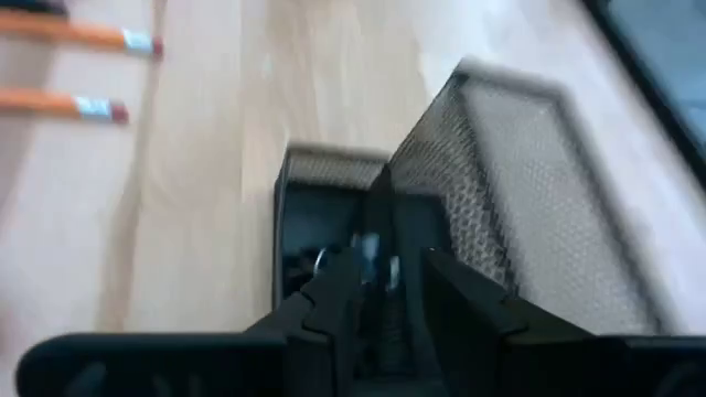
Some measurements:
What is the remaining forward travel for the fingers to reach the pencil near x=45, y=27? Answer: Roughly 10.9 cm ahead of the tips.
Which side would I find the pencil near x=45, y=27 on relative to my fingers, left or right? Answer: Left for the pencil near x=45, y=27.
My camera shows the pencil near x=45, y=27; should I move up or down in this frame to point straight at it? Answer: Up, toward the pencil near x=45, y=27.
